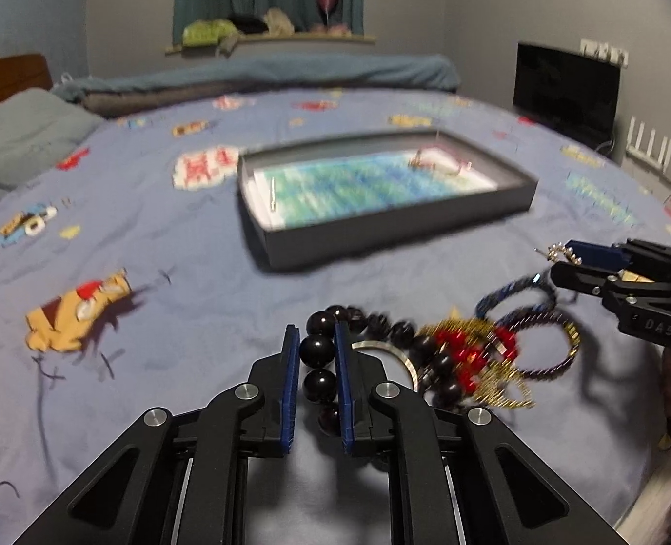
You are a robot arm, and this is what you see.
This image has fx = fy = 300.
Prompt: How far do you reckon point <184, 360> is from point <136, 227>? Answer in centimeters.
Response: approx. 19.0 centimeters

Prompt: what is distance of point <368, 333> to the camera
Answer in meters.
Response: approx. 0.158 meters

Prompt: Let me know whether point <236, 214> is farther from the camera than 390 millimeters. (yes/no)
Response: no

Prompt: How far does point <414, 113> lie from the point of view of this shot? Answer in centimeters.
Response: approx. 67.7 centimeters

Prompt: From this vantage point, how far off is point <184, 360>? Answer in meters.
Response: approx. 0.136 meters

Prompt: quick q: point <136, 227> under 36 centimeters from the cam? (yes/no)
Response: yes

